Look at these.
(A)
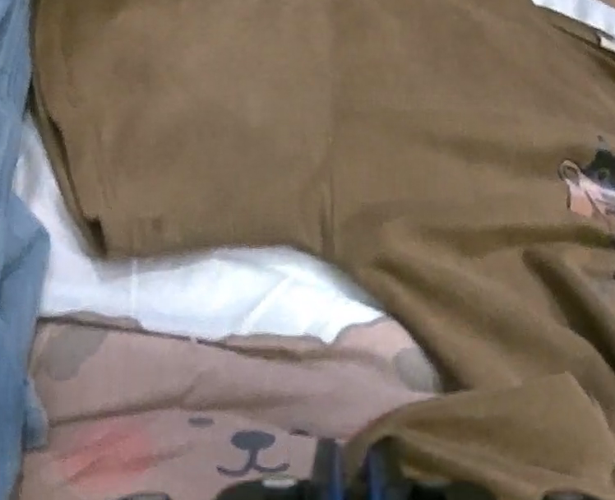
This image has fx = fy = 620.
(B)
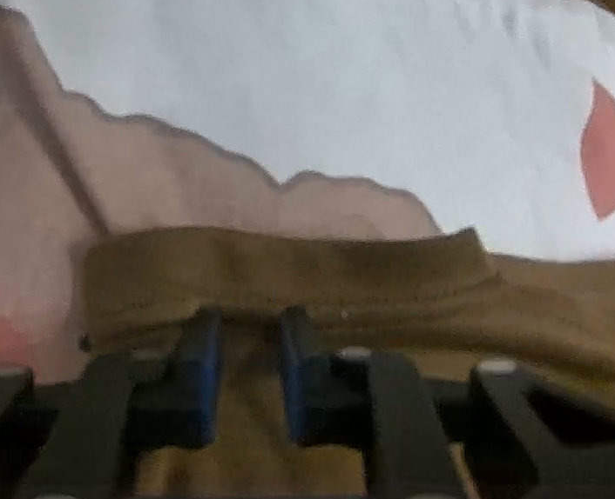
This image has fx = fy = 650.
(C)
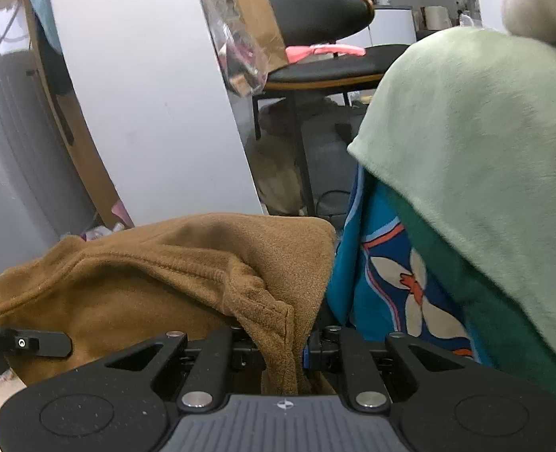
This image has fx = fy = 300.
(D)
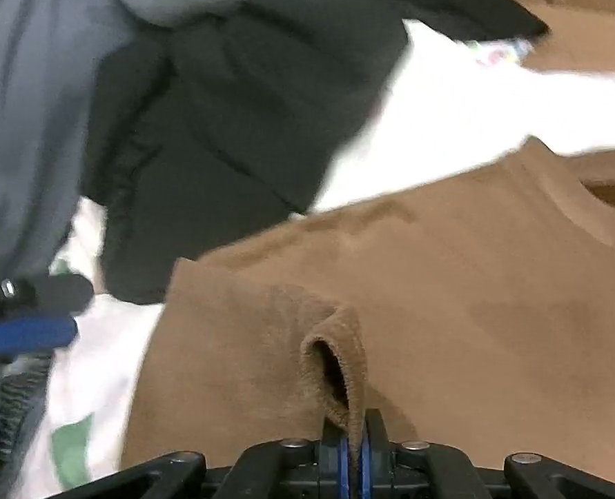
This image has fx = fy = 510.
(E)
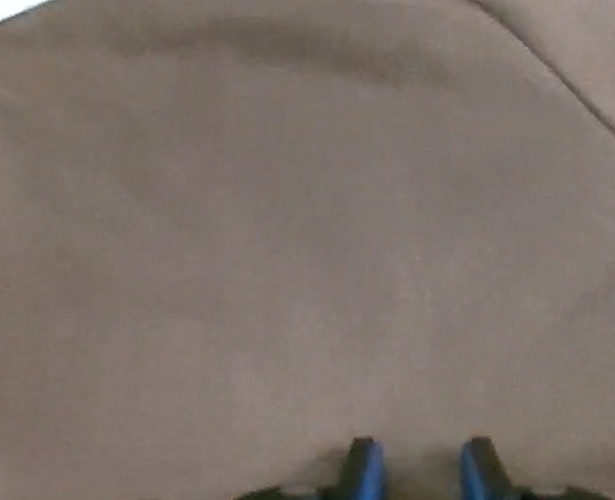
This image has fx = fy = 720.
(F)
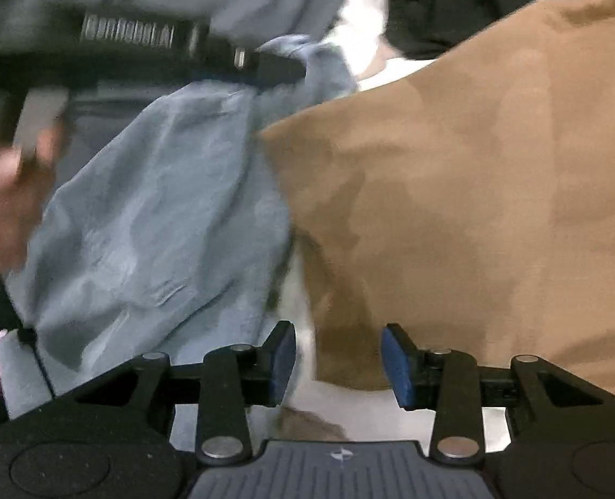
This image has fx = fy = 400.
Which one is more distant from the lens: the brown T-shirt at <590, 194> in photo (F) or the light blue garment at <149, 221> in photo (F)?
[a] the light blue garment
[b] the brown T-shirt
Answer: [a] the light blue garment
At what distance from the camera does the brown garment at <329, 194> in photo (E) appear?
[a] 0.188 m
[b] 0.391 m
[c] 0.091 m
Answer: [a] 0.188 m
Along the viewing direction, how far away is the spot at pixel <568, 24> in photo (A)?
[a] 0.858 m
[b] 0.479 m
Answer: [b] 0.479 m
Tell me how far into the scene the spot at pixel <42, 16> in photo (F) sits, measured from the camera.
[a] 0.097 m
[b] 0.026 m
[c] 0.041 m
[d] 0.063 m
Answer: [a] 0.097 m
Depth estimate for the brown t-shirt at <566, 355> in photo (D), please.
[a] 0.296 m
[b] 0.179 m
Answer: [b] 0.179 m
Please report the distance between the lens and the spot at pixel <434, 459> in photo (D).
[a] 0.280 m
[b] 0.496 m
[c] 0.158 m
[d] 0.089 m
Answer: [d] 0.089 m
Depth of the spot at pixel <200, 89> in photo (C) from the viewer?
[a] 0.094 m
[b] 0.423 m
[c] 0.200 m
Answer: [b] 0.423 m
